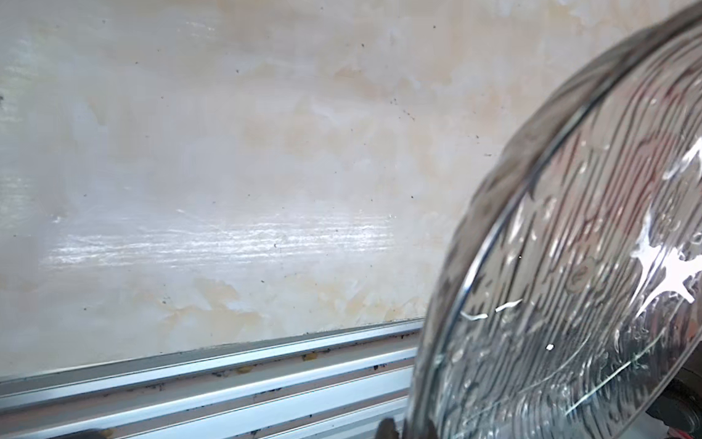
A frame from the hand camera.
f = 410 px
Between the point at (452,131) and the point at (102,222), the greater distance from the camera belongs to the point at (452,131).
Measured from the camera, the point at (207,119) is 0.23 meters away.
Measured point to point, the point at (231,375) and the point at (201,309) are 0.05 meters apart.
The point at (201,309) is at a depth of 0.27 meters.
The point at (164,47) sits 0.22 meters from the camera.
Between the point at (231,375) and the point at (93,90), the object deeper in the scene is the point at (231,375).
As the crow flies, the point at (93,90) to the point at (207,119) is 0.05 meters.
